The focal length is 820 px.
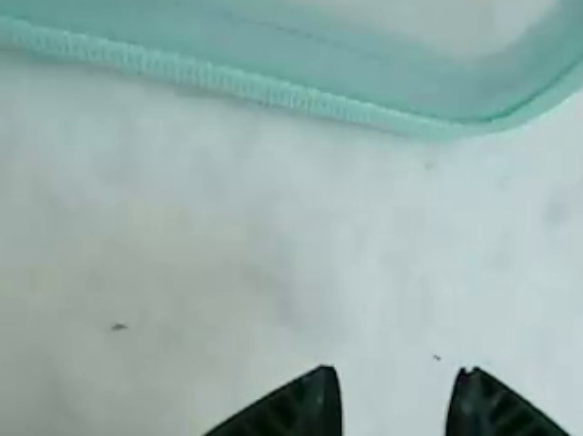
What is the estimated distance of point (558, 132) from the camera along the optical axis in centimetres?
23.1

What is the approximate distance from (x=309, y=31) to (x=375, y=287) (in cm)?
6.8

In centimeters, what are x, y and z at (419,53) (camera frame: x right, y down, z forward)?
(3.5, -4.4, 22.5)

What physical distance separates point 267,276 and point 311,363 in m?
0.023

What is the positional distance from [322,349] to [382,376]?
0.053ft

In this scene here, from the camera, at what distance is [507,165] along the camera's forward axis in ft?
0.731

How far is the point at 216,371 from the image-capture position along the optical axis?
0.185 m

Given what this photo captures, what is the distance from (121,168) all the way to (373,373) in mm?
75

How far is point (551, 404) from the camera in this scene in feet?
0.667

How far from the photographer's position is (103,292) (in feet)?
0.605

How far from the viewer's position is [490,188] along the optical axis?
0.718ft

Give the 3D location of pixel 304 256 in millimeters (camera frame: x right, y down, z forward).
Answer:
(3, 9, 199)

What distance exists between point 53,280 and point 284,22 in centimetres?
8.6

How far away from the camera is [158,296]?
0.187 metres

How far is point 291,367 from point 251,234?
0.108ft

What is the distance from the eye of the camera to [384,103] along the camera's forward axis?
218 millimetres

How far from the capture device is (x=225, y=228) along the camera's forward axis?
0.644ft

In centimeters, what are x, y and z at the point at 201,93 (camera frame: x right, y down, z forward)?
(-2.1, -2.9, 20.5)
